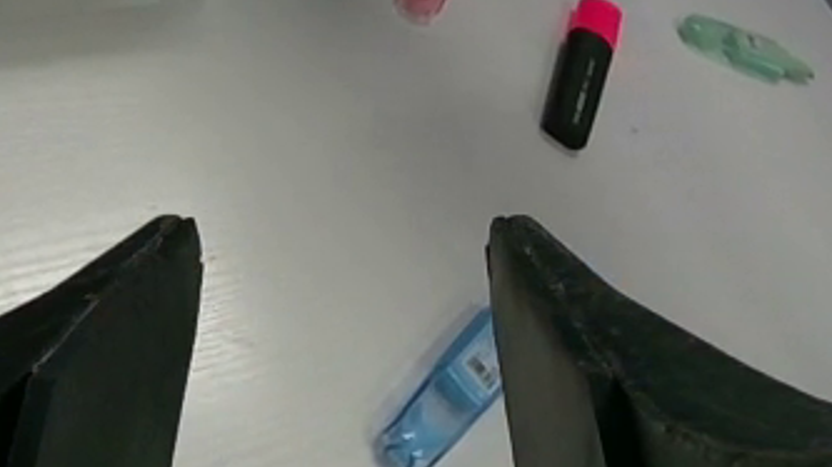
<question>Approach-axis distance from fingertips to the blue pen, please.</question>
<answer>6.2 cm</answer>
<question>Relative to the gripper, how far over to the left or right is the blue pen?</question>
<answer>2.9 cm right</answer>
